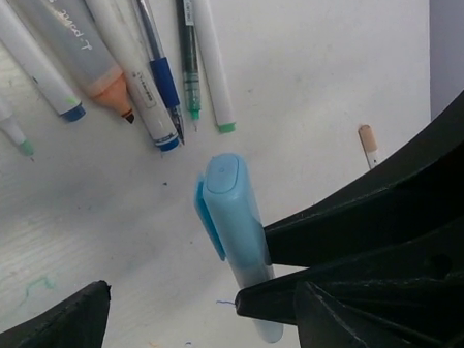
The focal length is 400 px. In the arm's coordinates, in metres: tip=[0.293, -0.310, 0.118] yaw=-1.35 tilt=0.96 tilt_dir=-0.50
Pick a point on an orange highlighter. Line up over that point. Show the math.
Orange highlighter: pixel (45, 1)
Spot straight below the gripper: (75, 236)
Gap right in the picture ≈ -0.014 m
Gap up in the picture ≈ 0.115 m
Picture right, in the arm's axes = (cos(yaw), sin(yaw)) = (cos(-1.35), sin(-1.35)) = (0.219, -0.976)
Picture up, in the arm's axes = (-sin(yaw), cos(yaw)) = (0.976, 0.219)
Move = gap right * picture right + gap up * picture up = -0.014 * (0.219, -0.976) + 0.115 * (0.976, 0.219) = (0.109, 0.039) m
Goal = tip + move = (0.293, -0.310) + (0.109, 0.039) = (0.402, -0.271) m
Distance to move = sqrt(0.109^2 + 0.039^2) = 0.116 m
Lined up before moving (within 0.02 m)? 0.116 >= 0.02, so no
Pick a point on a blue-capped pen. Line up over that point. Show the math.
Blue-capped pen: pixel (162, 76)
Spot straight below the gripper: (75, 236)
Gap right in the picture ≈ 0.055 m
Gap up in the picture ≈ 0.090 m
Picture right, in the arm's axes = (cos(yaw), sin(yaw)) = (cos(-1.35), sin(-1.35)) = (0.219, -0.976)
Picture up, in the arm's axes = (-sin(yaw), cos(yaw)) = (0.976, 0.219)
Move = gap right * picture right + gap up * picture up = 0.055 * (0.219, -0.976) + 0.090 * (0.976, 0.219) = (0.100, -0.034) m
Goal = tip + move = (0.293, -0.310) + (0.100, -0.034) = (0.393, -0.344) m
Distance to move = sqrt(0.100^2 + (-0.034)^2) = 0.106 m
Lined up before moving (within 0.02 m)? 0.106 >= 0.02, so no
